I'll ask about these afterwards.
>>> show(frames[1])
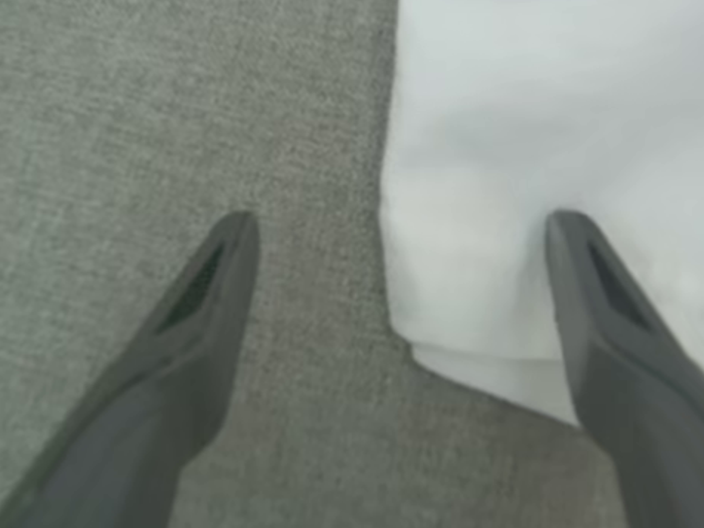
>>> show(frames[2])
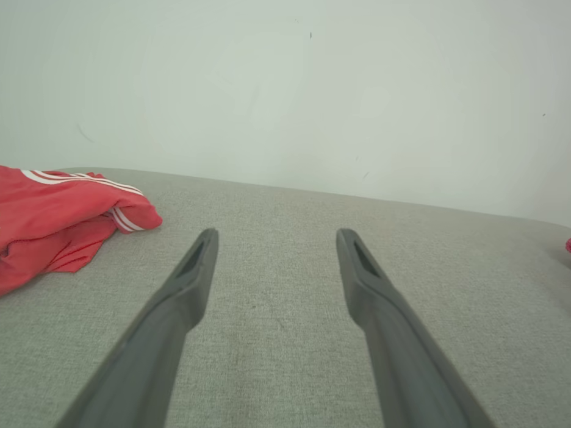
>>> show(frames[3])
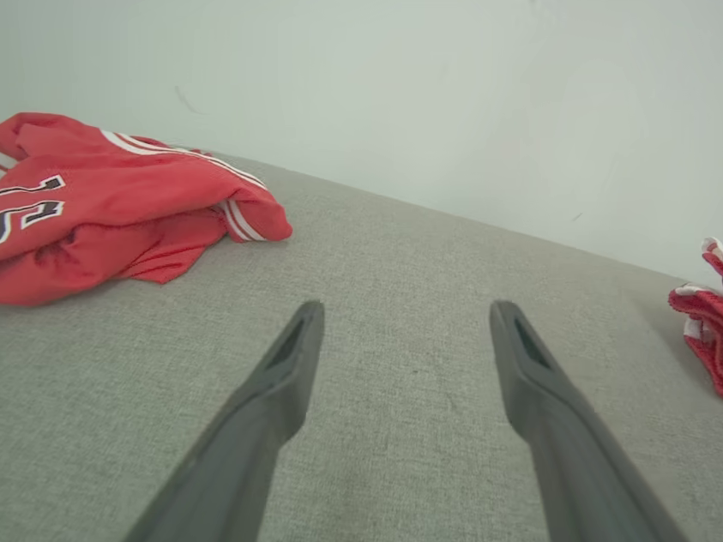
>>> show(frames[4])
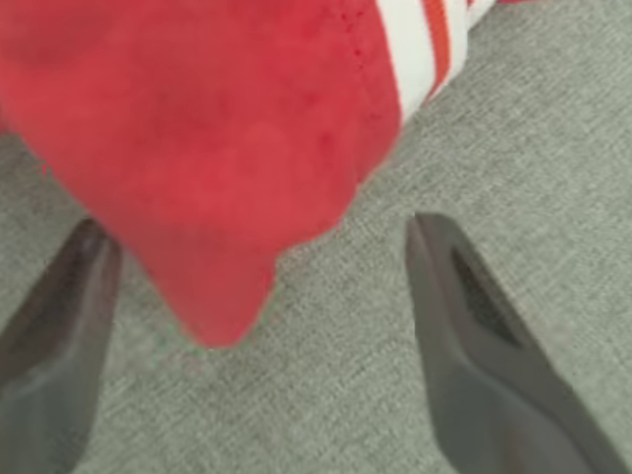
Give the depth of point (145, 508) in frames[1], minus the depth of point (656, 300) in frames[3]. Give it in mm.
-302

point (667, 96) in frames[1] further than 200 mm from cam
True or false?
false

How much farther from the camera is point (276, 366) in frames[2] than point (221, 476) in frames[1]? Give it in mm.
106

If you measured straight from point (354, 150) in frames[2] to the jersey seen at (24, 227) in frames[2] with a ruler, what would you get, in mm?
556

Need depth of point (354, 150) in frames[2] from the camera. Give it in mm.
630

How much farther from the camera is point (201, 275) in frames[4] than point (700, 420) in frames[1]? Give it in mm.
25

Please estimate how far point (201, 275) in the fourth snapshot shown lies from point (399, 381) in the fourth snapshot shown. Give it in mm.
61

